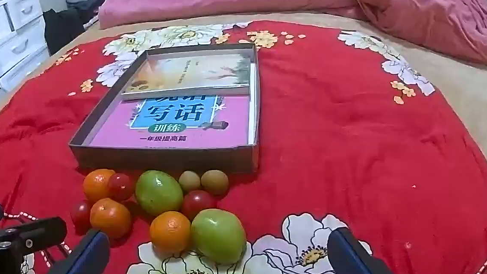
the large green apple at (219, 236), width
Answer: Roughly 4.8 cm.
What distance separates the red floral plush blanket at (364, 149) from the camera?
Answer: About 26.7 cm.
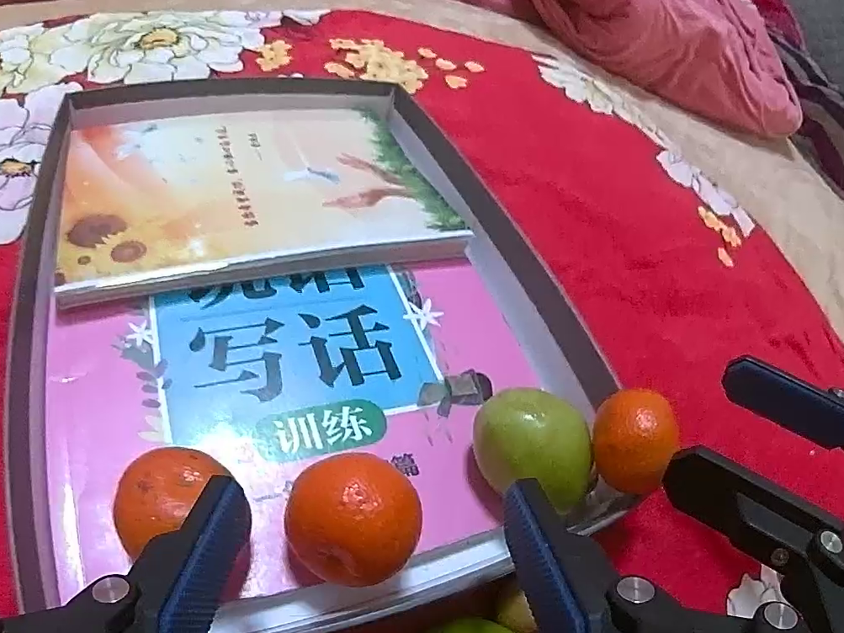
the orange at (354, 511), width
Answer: Roughly 3.9 cm.
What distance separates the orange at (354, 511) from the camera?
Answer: About 13.7 cm.
